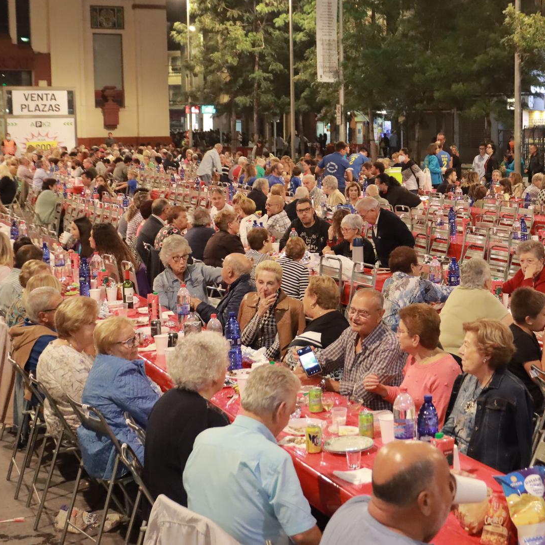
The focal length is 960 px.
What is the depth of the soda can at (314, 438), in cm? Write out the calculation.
Endpoints: (313, 423), (314, 453)
Actual span ~ 15.0 cm
Span in the image = sqrt((314 - 313)**2 + (453 - 423)**2) = 30 px
Depth = focal length * actual span / span in the image = 960 * 15.0 / 30 = 480.0 cm
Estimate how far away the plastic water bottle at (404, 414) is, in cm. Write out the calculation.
Endpoints: (403, 388), (405, 439)
Actual span ~ 26.4 cm
Span in the image = sqrt((405 - 403)**2 + (439 - 388)**2) = 51 px
Depth = focal length * actual span / span in the image = 960 * 26.4 / 51 = 496.9 cm
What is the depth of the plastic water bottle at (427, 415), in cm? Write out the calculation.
Endpoints: (427, 394), (427, 441)
Actual span ~ 24.1 cm
Span in the image = 441 - 394 = 47 px
Depth = focal length * actual span / span in the image = 960 * 24.1 / 47 = 492.3 cm
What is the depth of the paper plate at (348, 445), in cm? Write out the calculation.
Endpoints: (323, 447), (373, 441)
Actual span ~ 25.6 cm
Span in the image = sqrt((373 - 323)**2 + (447 - 441)**2) = 50 px
Depth = focal length * actual span / span in the image = 960 * 25.6 / 50 = 491.5 cm
